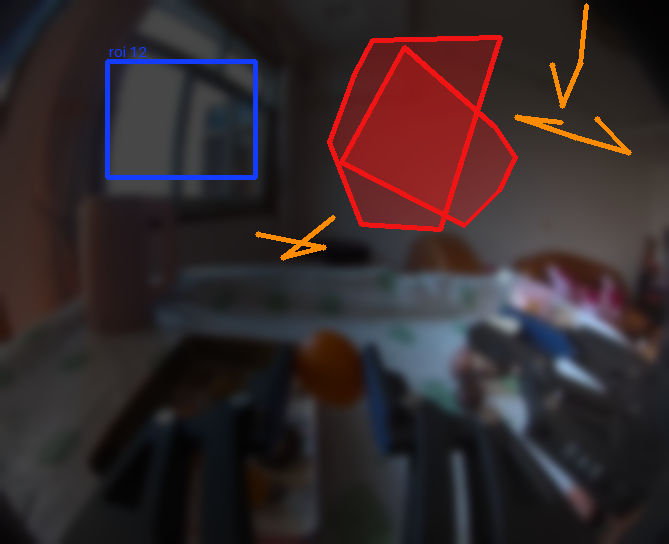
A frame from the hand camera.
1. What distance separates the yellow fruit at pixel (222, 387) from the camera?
approximately 8.4 inches
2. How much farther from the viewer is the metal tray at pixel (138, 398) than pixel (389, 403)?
approximately 3.0 inches
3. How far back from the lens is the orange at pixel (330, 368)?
approximately 4.3 inches
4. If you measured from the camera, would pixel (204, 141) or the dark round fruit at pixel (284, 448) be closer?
the dark round fruit at pixel (284, 448)
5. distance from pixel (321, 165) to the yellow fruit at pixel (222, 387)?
approximately 102.1 inches
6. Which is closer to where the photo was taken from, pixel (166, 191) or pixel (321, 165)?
pixel (166, 191)
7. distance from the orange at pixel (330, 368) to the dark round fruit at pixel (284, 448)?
approximately 3.7 inches
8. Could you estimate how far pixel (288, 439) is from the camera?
approximately 6.2 inches
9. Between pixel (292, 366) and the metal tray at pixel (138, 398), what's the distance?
approximately 6.1 inches
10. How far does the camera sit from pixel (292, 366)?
approximately 4.3 inches
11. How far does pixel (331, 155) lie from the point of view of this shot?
approximately 93.7 inches
